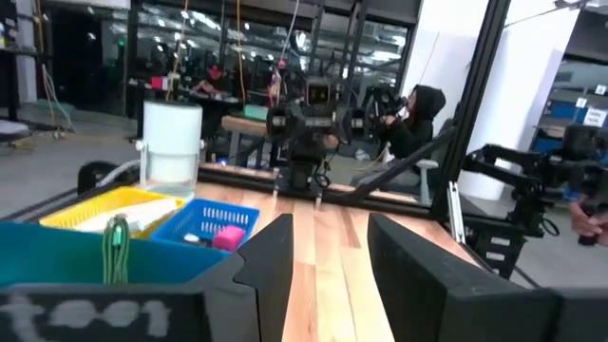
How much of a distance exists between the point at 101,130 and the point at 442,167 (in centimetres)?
496.7

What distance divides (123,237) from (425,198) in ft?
2.40

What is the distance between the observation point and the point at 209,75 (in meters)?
4.31

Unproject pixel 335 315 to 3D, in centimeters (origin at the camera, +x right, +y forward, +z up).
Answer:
(3.7, 38.0, -17.6)

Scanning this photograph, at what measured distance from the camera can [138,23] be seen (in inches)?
164.81

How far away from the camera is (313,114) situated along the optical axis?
1.937 feet

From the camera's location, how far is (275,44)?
13.937 feet

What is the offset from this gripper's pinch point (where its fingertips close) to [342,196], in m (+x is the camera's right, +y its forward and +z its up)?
(0.082, 0.667, -0.036)

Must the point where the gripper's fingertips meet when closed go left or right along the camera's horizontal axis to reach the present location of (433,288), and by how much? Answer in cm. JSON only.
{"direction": "right", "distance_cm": 1.6}

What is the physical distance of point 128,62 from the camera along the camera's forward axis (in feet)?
14.14

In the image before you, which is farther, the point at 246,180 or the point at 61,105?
the point at 61,105

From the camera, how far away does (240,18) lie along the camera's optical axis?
13.663 ft

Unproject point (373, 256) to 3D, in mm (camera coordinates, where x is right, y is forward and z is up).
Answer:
(22, 99, -26)

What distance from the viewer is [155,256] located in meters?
0.35

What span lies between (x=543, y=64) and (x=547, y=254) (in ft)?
7.80

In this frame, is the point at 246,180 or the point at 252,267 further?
the point at 246,180

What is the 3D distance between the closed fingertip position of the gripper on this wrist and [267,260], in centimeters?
4.4

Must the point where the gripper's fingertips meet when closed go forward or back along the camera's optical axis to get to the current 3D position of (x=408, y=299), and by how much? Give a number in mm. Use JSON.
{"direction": "back", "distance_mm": 34}

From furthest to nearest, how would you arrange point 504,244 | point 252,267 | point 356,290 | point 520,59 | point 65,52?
point 65,52
point 520,59
point 504,244
point 356,290
point 252,267

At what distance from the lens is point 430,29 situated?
4.03 metres

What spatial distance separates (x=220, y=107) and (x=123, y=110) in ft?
5.03

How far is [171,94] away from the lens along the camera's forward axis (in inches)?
165.69

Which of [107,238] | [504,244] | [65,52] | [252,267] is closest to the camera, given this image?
[252,267]

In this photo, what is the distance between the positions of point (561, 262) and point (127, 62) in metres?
5.71

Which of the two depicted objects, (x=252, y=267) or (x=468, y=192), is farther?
(x=468, y=192)

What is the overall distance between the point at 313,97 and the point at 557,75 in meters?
4.88

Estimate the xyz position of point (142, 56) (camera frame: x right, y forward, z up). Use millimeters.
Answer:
(-2304, 4291, 1653)
